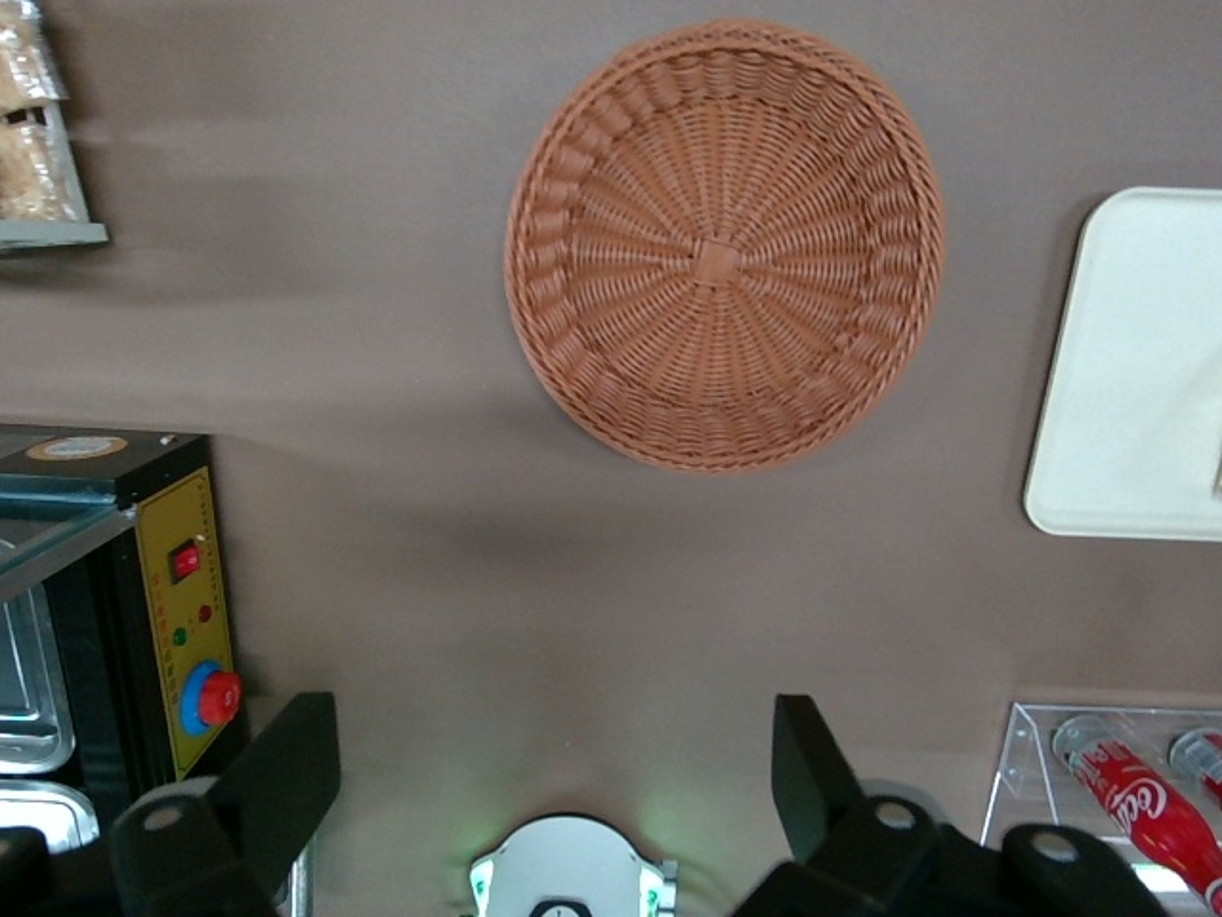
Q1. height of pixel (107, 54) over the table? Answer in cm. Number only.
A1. 0.0

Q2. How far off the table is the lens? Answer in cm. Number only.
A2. 57.0

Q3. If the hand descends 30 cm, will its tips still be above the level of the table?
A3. Yes.

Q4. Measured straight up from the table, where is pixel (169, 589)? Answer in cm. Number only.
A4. 8.6

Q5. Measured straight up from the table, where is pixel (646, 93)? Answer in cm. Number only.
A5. 2.9

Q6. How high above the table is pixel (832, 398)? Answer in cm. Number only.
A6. 3.6

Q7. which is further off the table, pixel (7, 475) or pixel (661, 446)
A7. pixel (7, 475)

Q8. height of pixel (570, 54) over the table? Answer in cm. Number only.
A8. 0.0

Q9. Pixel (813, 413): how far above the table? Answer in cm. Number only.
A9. 3.5

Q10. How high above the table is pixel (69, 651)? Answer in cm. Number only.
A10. 12.8

